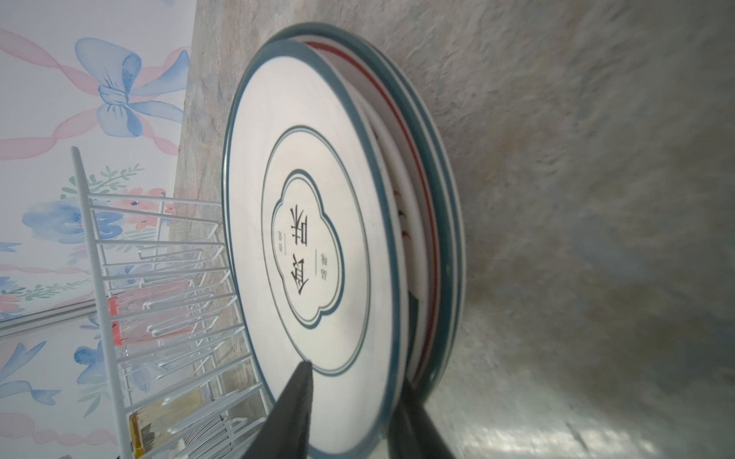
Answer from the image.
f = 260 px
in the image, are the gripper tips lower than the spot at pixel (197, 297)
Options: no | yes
yes
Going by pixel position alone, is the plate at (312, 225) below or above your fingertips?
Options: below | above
above
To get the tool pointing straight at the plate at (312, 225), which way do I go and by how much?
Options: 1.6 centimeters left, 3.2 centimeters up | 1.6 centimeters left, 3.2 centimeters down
1.6 centimeters left, 3.2 centimeters up
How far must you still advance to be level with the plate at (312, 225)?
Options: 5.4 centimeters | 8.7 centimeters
5.4 centimeters
